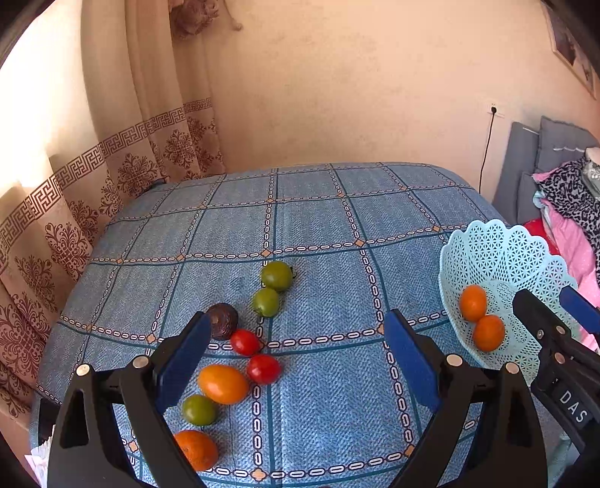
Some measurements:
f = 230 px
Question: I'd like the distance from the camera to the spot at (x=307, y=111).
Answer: 962 mm

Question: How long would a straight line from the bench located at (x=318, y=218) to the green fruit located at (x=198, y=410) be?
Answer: 299 mm

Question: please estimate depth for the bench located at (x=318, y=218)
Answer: 356 mm

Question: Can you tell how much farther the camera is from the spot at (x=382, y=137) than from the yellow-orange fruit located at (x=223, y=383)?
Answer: 868 mm

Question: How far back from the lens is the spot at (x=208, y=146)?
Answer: 983 mm

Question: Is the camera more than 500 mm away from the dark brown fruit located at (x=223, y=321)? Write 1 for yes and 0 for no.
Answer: 0

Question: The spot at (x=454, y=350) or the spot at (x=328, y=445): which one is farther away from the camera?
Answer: the spot at (x=454, y=350)

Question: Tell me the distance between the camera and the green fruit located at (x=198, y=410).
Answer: 141 mm

